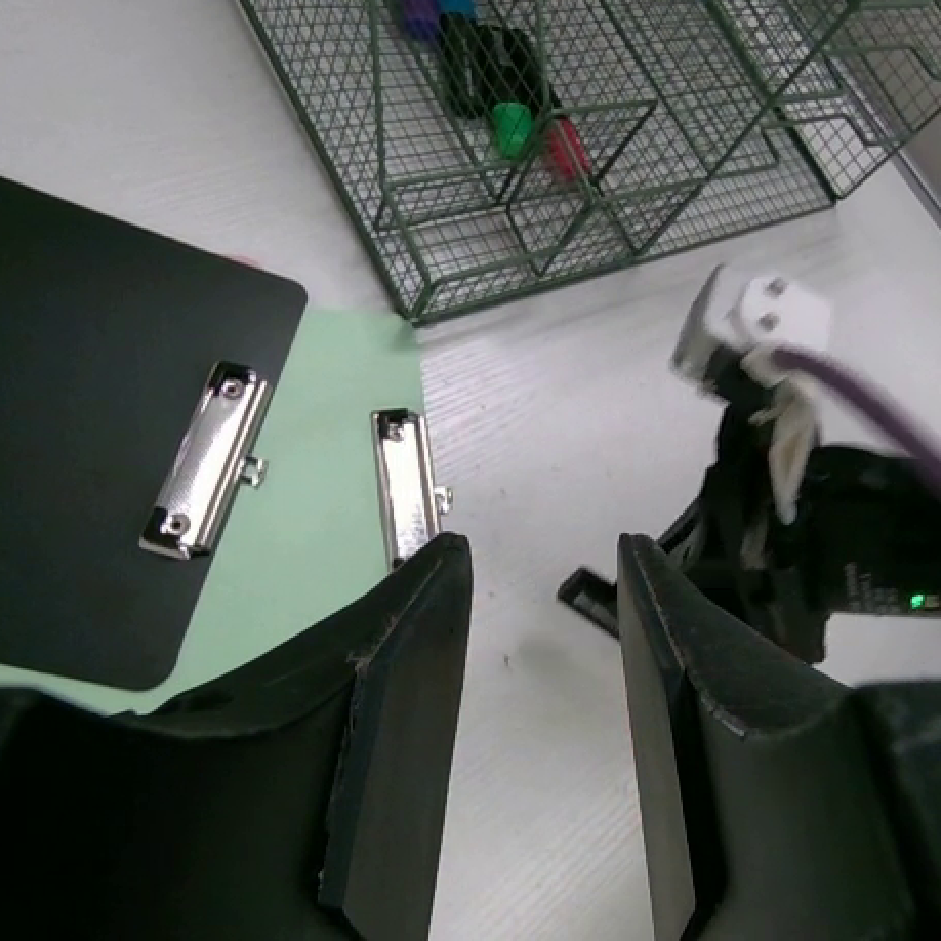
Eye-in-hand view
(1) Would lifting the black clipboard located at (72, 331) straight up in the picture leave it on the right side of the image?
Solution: no
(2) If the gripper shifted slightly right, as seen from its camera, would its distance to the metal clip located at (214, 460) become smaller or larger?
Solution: larger
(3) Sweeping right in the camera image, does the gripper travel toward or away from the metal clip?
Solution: away from
